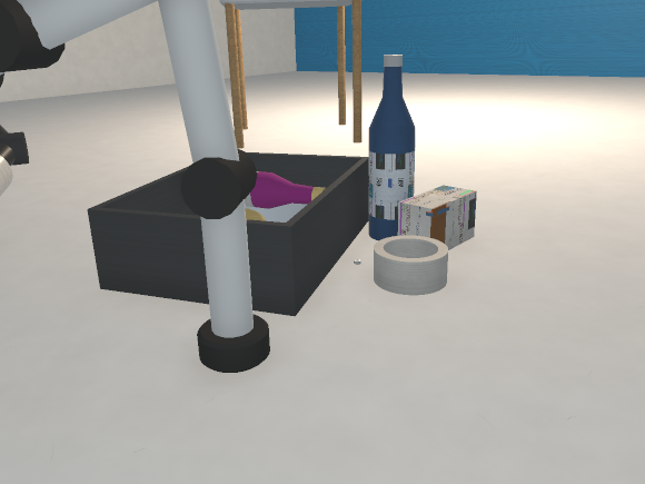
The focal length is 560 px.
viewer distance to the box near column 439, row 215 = 86.0 cm
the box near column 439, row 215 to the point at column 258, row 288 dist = 31.5 cm
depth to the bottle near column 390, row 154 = 89.5 cm
